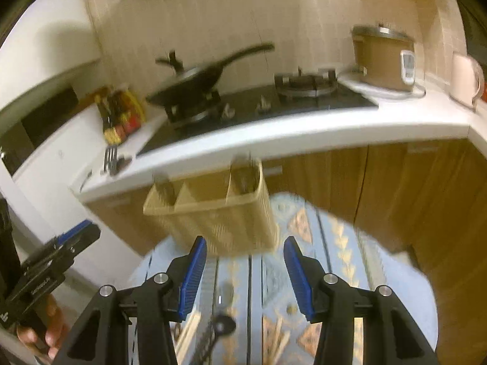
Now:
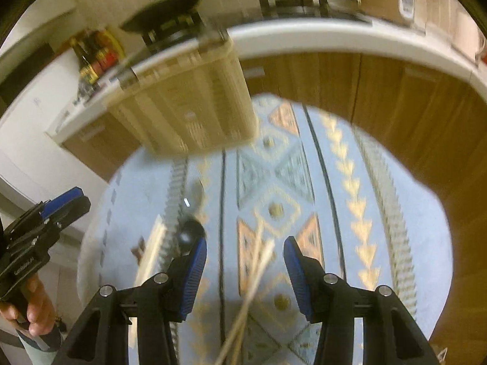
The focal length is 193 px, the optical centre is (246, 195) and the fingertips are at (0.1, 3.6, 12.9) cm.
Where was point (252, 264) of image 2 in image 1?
[272, 347]
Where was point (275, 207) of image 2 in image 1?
[291, 307]
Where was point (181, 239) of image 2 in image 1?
[216, 328]
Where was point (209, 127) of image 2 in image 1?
[235, 232]
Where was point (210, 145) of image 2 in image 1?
[237, 250]
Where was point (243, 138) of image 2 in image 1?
[266, 247]
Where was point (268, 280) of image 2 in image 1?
[284, 358]
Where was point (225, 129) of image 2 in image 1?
[250, 235]
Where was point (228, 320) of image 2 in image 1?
out of view
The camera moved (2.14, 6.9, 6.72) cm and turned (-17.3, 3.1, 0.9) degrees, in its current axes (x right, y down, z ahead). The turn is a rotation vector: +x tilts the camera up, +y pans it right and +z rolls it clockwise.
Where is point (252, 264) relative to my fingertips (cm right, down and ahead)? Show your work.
Match in image 1: (272, 347)
Lens distortion: too large to triangulate
Estimated depth ≈ 19.5 cm
Right of the camera ≈ 0.7 cm
Down from the camera ≈ 7.3 cm
From the fingertips = (right, down, depth) − fingertips = (0.7, 7.3, 19.5) − (0.1, 3.6, 12.9) = (0.6, 3.7, 6.6) cm
Would the fingertips close on that exact spot? no
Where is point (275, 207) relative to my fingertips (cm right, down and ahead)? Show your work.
Match in image 1: (291, 307)
Lens distortion: too large to triangulate
Estimated depth ≈ 21.6 cm
Right of the camera = (x − centre x) × depth ÷ focal length = (275 − 246) × 21.6 ÷ 193 = 3.2 cm
Down from the camera = (y − centre y) × depth ÷ focal length = (207 − 195) × 21.6 ÷ 193 = 1.3 cm
From the fingertips = (right, down, depth) − fingertips = (3.2, 1.3, 21.6) − (0.1, 3.6, 12.9) = (3.1, -2.3, 8.7) cm
Would the fingertips close on that exact spot? no
